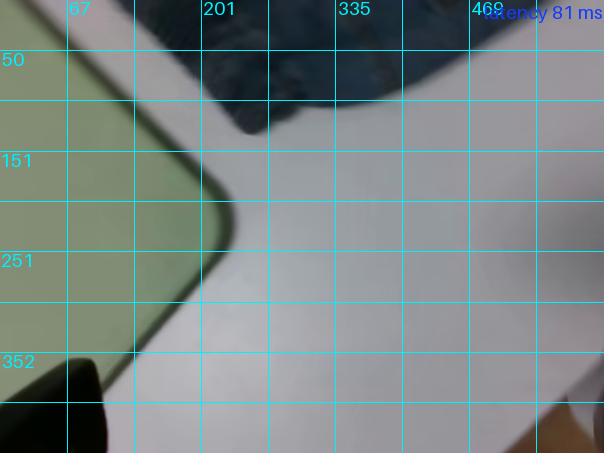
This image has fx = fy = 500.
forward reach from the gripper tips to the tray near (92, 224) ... 10.1 inches
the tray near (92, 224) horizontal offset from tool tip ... left 6.6 inches
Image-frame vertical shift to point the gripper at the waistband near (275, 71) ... up
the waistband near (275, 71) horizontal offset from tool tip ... left 1.3 inches
